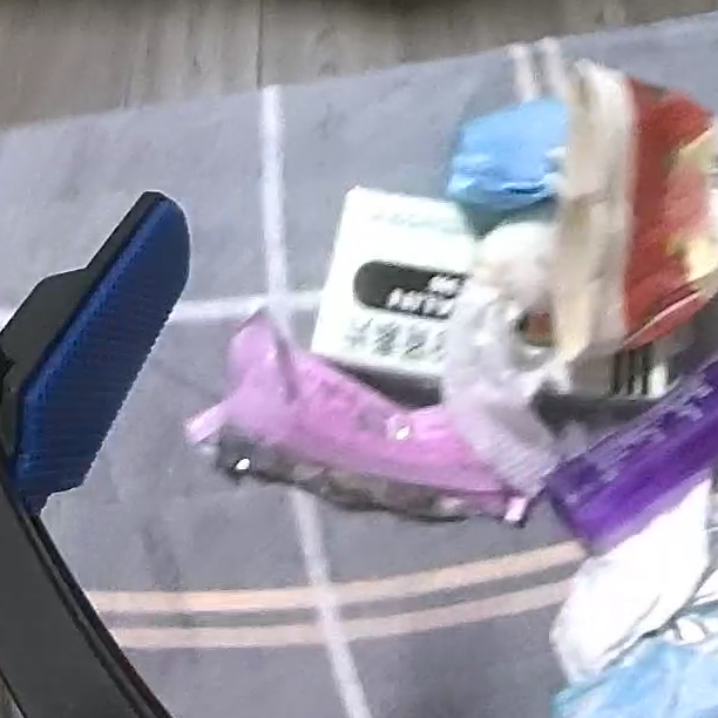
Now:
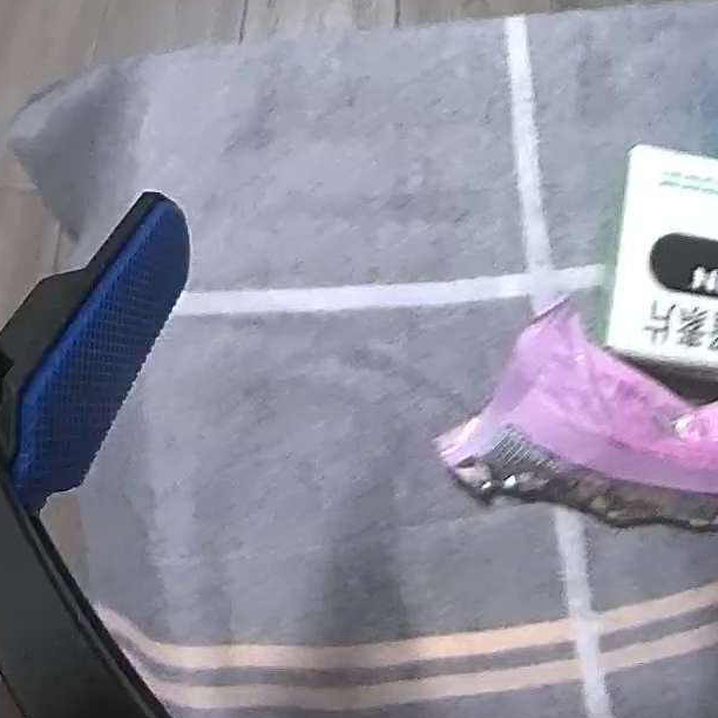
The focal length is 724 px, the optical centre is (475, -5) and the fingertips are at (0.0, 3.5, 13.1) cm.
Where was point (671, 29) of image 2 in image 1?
[407, 87]
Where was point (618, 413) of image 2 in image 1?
[321, 409]
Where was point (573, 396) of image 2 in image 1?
[284, 393]
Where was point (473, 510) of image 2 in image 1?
[226, 487]
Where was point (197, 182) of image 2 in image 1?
[27, 225]
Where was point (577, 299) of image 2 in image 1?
[309, 317]
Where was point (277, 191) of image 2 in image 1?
[83, 232]
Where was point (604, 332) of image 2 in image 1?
[309, 341]
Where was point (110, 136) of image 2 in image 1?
out of view
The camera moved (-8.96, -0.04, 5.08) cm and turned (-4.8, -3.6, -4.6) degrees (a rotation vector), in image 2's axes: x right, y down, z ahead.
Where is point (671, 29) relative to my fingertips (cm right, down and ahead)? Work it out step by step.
In image 1: (407, 87)
Lens distortion: small
With the camera's turn undone = (407, 87) rotated by (4.8, 3.6, 4.6) degrees = (448, 22)
Disparity in x = 448 - 671 = -223 px
Pixels from centre = 448 - 475 = -27 px
Depth = (focal length * move right - pixels from centre * move ahead) / disparity = (724 * (-8.96) - (-27) * 5.08) / (-223) = (-6487.04 - (-137.16)) / (-223) = -6349.88 / (-223) = 28.5 cm
Right of the camera ~ 7.9 cm
Down from the camera ~ 1.4 cm
Offset = (right, down, depth) - fingertips = (7.9, 1.4, 28.5) - (0.0, 3.5, 13.1) = (7.9, -2.1, 15.4) cm
Between the fingers? no
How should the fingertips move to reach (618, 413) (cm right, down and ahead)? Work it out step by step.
In image 1: (321, 409)
Lens distortion: too large to triangulate
Depth ~ 17.4 cm
Right of the camera ~ 4.0 cm
Down from the camera ~ 11.6 cm
Offset = (right, down, depth) - fingertips = (4.0, 11.6, 17.4) - (0.0, 3.5, 13.1) = (4.0, 8.1, 4.3) cm
Between the fingers? no
